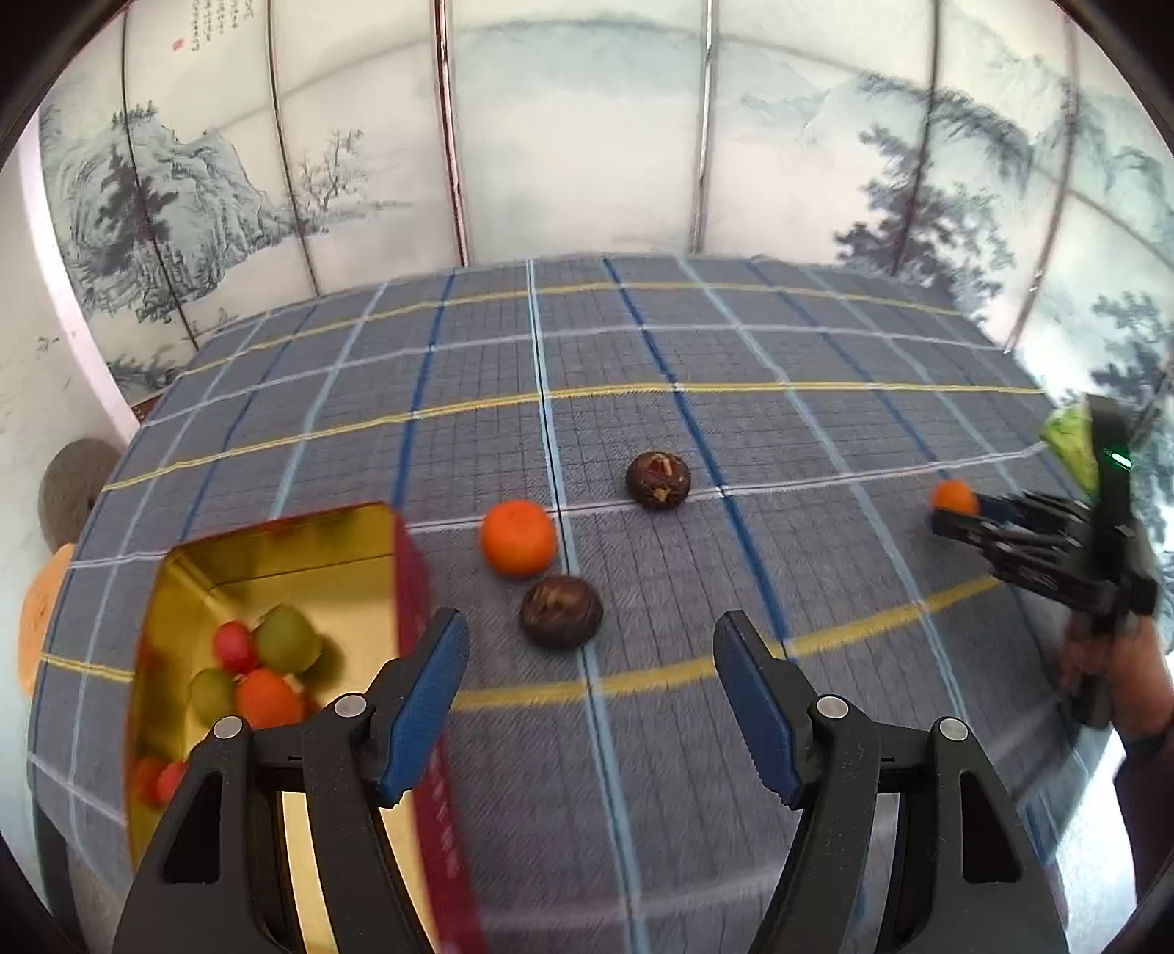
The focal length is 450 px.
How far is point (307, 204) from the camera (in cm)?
76.1
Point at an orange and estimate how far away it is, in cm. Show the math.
Pixel: (519, 541)
Edge pixels: (518, 500), (518, 577)
Apparent span = 577 - 500 = 77 px
True span ≈ 4.0 cm
Distance from the camera = focal length · true span / apparent span = 450 · 4.0 / 77 = 23.4 cm
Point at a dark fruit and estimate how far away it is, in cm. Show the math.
Pixel: (560, 614)
Edge pixels: (519, 612), (602, 612)
Apparent span = 602 - 519 = 83 px
True span ≈ 3.9 cm
Distance from the camera = focal length · true span / apparent span = 450 · 3.9 / 83 = 21.1 cm
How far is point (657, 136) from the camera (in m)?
0.67
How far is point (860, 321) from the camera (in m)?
0.47
